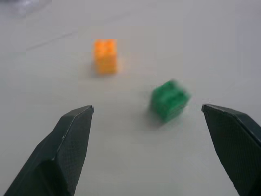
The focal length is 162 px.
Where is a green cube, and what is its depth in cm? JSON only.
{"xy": [168, 100], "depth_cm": 16.7}
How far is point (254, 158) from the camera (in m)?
0.060
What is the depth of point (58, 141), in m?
0.060
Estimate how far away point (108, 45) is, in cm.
21.6
